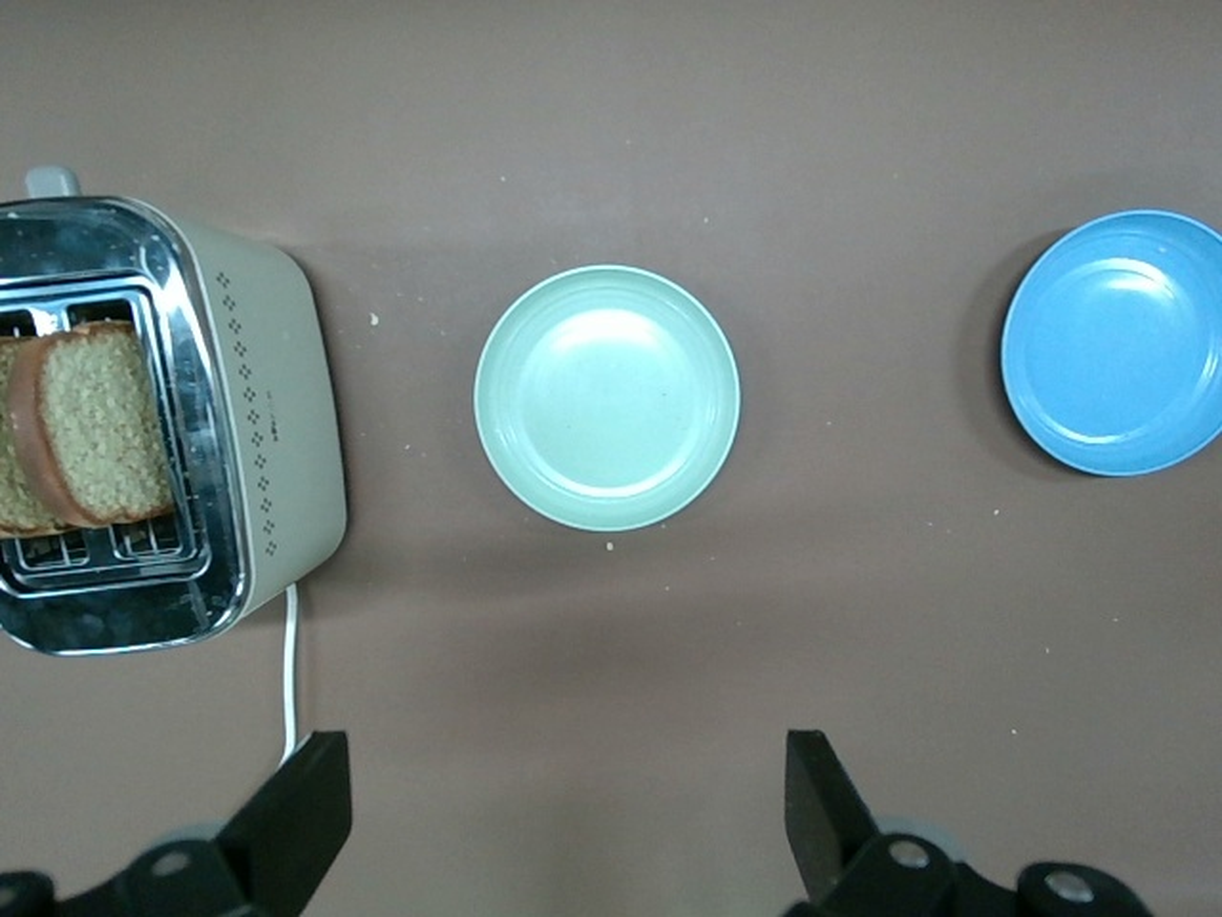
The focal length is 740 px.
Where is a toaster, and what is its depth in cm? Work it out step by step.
Position in the image: (218, 304)
Edges: (172, 218), (172, 644)
Apparent size = 644 - 218 = 426 px
Physical size: about 23.7 cm
Distance = focal length * physical size / apparent size = 740 * 23.7 / 426 = 41.2 cm
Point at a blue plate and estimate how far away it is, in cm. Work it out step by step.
Position in the image: (1114, 323)
Edges: (1112, 214), (1112, 474)
Apparent size = 474 - 214 = 260 px
Physical size: about 19.7 cm
Distance = focal length * physical size / apparent size = 740 * 19.7 / 260 = 56.1 cm
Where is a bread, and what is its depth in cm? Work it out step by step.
Position in the image: (83, 409)
Edges: (64, 332), (106, 524)
Apparent size = sqrt((106 - 64)^2 + (524 - 332)^2) = 197 px
Physical size: about 10.0 cm
Distance = focal length * physical size / apparent size = 740 * 10.0 / 197 = 37.6 cm
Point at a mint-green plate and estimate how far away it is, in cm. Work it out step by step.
Position in the image: (608, 377)
Edges: (607, 266), (607, 530)
Apparent size = 530 - 266 = 264 px
Physical size: about 19.9 cm
Distance = focal length * physical size / apparent size = 740 * 19.9 / 264 = 55.8 cm
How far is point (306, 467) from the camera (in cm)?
50.1
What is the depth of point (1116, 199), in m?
0.561
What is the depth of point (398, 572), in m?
0.597
